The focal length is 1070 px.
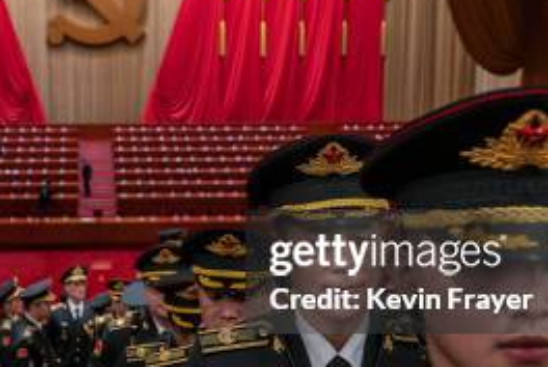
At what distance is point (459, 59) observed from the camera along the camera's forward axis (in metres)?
21.0

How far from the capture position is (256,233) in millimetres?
2820

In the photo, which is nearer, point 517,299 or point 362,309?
point 517,299

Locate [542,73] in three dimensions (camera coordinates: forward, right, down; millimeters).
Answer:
(11624, 2779, -1159)

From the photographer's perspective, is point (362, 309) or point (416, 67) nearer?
point (362, 309)

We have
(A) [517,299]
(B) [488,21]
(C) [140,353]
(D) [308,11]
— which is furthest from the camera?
(D) [308,11]

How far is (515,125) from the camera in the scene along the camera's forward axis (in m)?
1.47

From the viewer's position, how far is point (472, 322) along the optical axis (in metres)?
1.41

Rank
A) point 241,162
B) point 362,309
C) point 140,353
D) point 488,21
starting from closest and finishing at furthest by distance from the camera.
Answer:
1. point 362,309
2. point 140,353
3. point 488,21
4. point 241,162

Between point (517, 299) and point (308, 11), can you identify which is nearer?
point (517, 299)

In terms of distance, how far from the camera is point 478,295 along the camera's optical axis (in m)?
1.42

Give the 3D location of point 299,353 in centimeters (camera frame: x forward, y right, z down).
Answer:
(234, 5, 36)

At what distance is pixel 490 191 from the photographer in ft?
4.81

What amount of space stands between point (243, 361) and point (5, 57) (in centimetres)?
1850

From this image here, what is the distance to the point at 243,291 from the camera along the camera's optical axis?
10.4 ft

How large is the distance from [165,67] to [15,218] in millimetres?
7374

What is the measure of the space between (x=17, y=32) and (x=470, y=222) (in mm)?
19728

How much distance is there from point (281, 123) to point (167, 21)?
3.10 metres

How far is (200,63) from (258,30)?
1.27 meters

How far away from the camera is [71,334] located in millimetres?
7170

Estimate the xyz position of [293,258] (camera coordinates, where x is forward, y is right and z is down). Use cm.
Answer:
(224, 4, 15)

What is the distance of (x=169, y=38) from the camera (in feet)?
67.4

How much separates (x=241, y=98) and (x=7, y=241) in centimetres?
783
